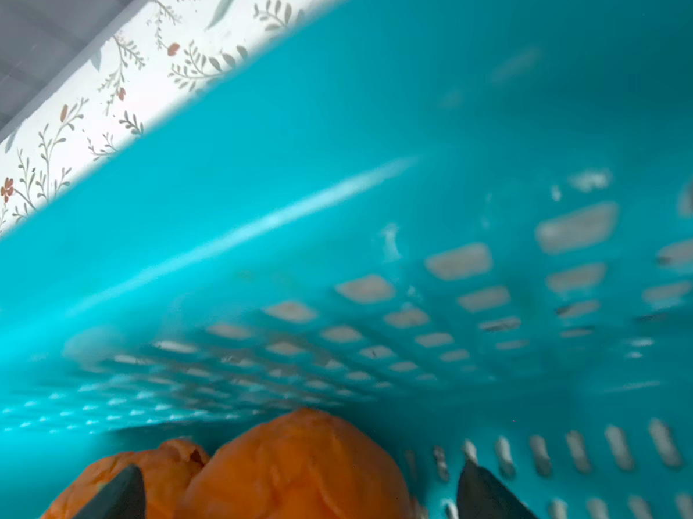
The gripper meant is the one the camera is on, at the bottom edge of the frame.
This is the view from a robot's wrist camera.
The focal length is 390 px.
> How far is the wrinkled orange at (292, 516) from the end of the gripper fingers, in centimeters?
1.2 cm
